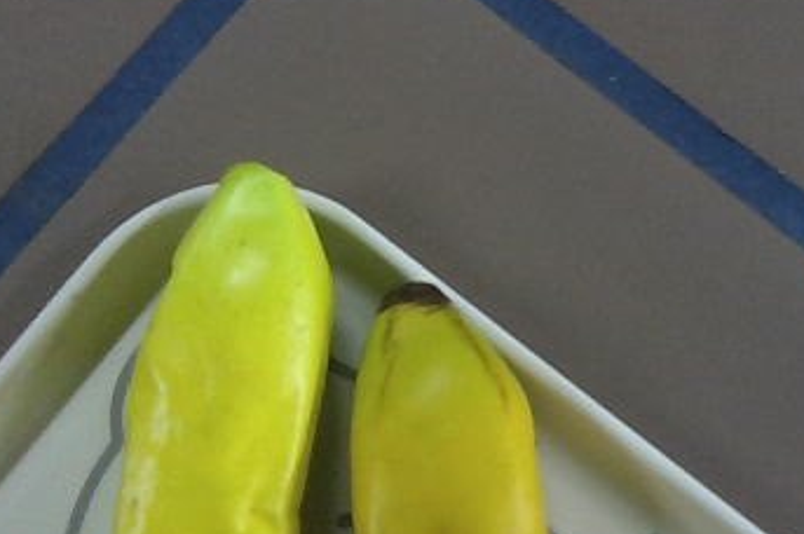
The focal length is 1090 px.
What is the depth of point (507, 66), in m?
0.22
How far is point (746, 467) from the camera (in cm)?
21.0
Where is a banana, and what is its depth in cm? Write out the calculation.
Pixel: (446, 497)
Endpoints: (352, 507), (542, 494)
Apparent size = √((542 - 352)² + (507 - 494)²) = 190 px
True size ≈ 3.1 cm
Depth = focal length × true size / apparent size = 1090 × 3.1 / 190 = 17.8 cm
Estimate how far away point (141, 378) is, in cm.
17.6
